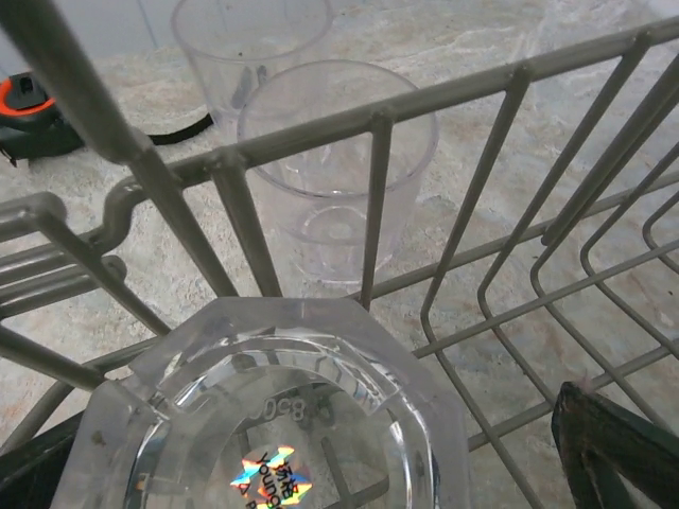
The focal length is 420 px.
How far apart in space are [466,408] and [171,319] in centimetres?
15.8

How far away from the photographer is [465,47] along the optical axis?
1.153 feet

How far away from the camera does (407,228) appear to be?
0.254 meters

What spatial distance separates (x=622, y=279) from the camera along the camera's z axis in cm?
23.8

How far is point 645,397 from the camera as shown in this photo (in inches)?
7.97

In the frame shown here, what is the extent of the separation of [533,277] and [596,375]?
0.197ft

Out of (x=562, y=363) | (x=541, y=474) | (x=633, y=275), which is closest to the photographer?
(x=541, y=474)

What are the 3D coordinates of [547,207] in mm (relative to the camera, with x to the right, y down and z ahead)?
(130, -30, 263)

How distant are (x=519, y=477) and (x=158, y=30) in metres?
0.455

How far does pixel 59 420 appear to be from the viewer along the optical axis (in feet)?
0.637

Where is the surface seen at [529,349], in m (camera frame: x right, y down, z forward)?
(0.097, 0.049, 0.215)

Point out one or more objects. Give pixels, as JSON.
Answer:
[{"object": "clear faceted cup", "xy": [271, 415]}]

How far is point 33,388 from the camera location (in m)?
0.202

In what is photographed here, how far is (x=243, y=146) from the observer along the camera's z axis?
0.068 metres

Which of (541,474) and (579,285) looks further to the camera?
(579,285)

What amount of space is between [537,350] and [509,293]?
34 mm

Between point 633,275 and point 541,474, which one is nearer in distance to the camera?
point 541,474

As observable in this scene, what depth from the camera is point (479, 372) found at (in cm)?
20.9
